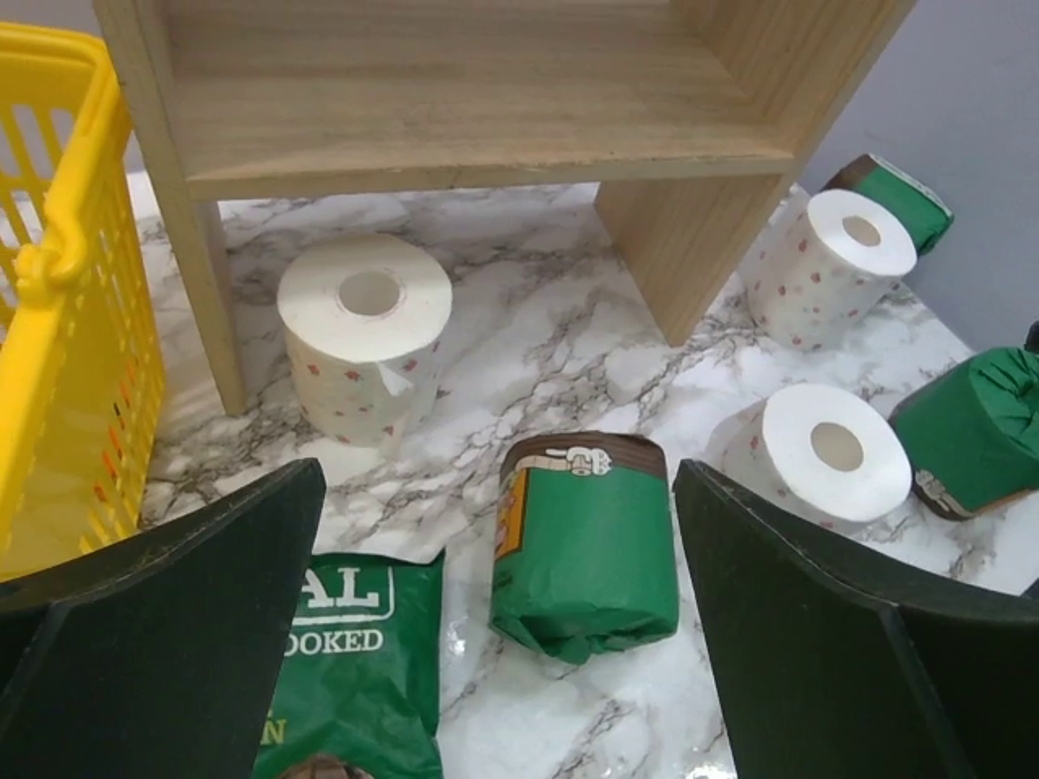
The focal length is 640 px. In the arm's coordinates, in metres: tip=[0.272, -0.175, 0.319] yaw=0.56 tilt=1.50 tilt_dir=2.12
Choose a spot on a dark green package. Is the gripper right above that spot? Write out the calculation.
Dark green package: pixel (354, 710)
Going straight down, the gripper lands at: (419, 696)
Error right in the image ≈ -0.034 m
Error up in the image ≈ -0.008 m
Image right, in the arm's axes = (cos(yaw), sin(yaw)) = (cos(0.56), sin(0.56)) = (0.847, 0.531)
Image up, in the arm's axes = (-sin(yaw), cos(yaw)) = (-0.531, 0.847)
Move = error right * image right + error up * image up = -0.034 * (0.847, 0.531) + (-0.008) * (-0.531, 0.847) = (-0.025, -0.025) m
Target = tip + move = (0.272, -0.175) + (-0.025, -0.025) = (0.247, -0.200) m
Distance to move = sqrt((-0.025)^2 + (-0.025)^2) = 0.035 m
Lined up (within 0.02 m)? 0.035 >= 0.02, so no
